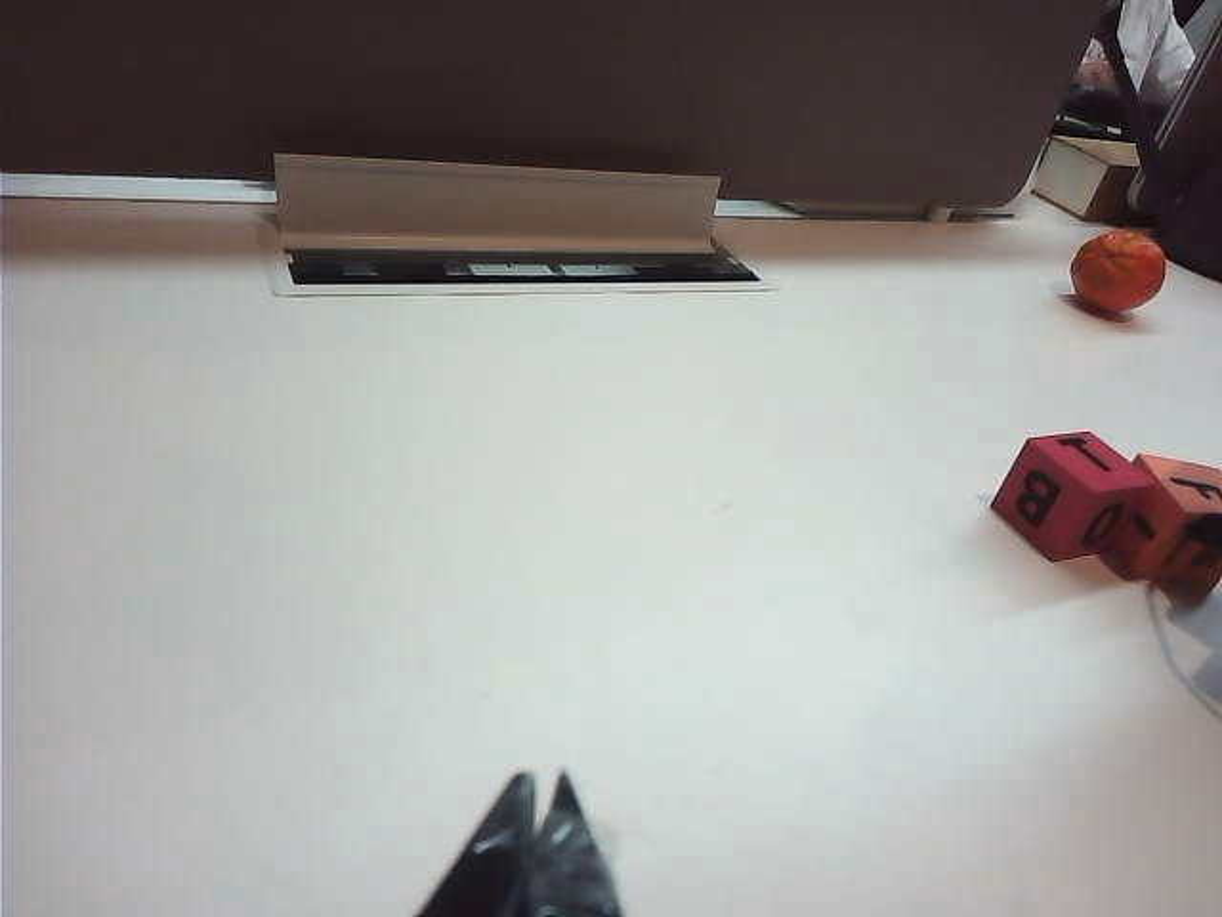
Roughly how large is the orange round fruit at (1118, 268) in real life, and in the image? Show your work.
Actual size ~ 7.3 cm
Edges: (1118, 230), (1118, 310)
Apparent size = 310 - 230 = 80 px
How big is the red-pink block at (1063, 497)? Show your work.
Actual size ~ 7.1 cm
Edges: (1029, 541), (1106, 443)
Apparent size = sqrt((1106 - 1029)**2 + (541 - 443)**2) = 125 px
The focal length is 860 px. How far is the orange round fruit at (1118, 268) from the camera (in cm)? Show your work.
Distance from the camera = focal length * actual size / apparent size = 860 * 7.3 / 80 = 78.5 cm
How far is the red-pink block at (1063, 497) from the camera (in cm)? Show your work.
Distance from the camera = focal length * actual size / apparent size = 860 * 7.1 / 125 = 48.8 cm
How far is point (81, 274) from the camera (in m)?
0.541
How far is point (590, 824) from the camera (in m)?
0.305
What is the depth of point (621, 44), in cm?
68.1
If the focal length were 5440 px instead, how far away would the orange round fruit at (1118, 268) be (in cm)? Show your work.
Distance from the camera = focal length * actual size / apparent size = 5440 * 7.3 / 80 = 496.4 cm
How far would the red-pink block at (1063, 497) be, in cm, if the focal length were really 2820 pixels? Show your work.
Distance from the camera = focal length * actual size / apparent size = 2820 * 7.1 / 125 = 160.2 cm
